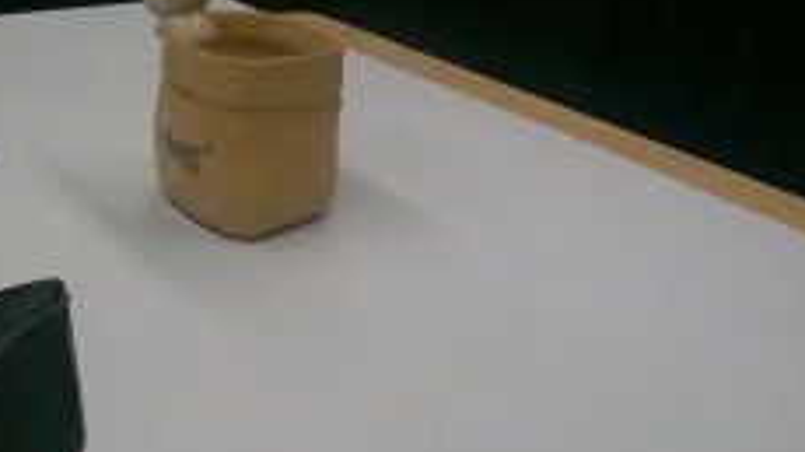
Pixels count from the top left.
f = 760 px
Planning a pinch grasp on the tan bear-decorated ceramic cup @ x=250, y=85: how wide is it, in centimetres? Approximately 8 centimetres.
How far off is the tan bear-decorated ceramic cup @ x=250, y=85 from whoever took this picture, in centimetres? Maybe 29 centimetres.
